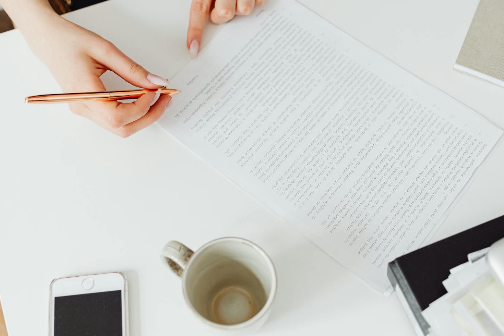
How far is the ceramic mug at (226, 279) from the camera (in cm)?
47.3
